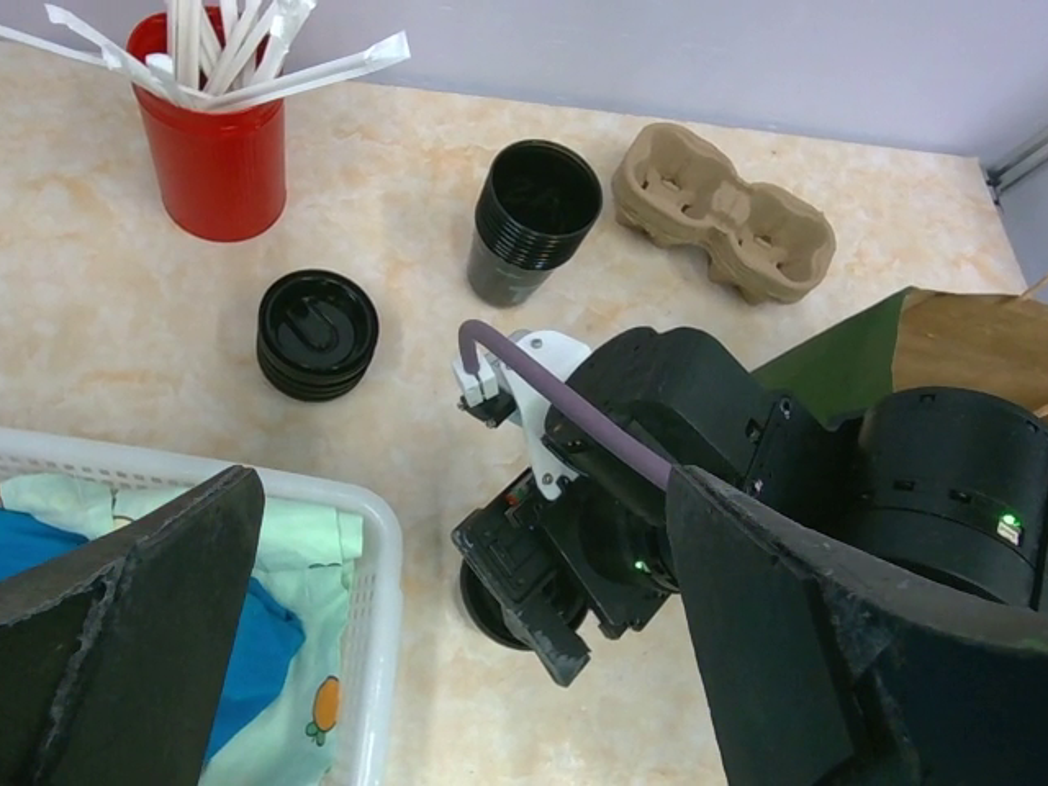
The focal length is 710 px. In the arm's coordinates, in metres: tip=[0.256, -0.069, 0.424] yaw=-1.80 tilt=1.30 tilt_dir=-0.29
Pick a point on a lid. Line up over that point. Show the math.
Lid: at (318, 318)
Going straight down, the gripper lands at: (347, 640)
Error right in the picture ~ -0.037 m
Error up in the picture ~ 0.237 m
Picture right, in the arm's axes = (cos(yaw), sin(yaw)) = (cos(-1.80), sin(-1.80)) = (-0.227, -0.974)
Picture up, in the arm's axes = (-sin(yaw), cos(yaw)) = (0.974, -0.227)
Move = error right * picture right + error up * picture up = -0.037 * (-0.227, -0.974) + 0.237 * (0.974, -0.227) = (0.239, -0.018) m
Target = tip + move = (0.256, -0.069) + (0.239, -0.018) = (0.495, -0.087) m
Length of the move = sqrt(0.239**2 + (-0.018)**2) = 0.240 m
Already lined up (within 0.02 m)? 0.240 >= 0.02, so no
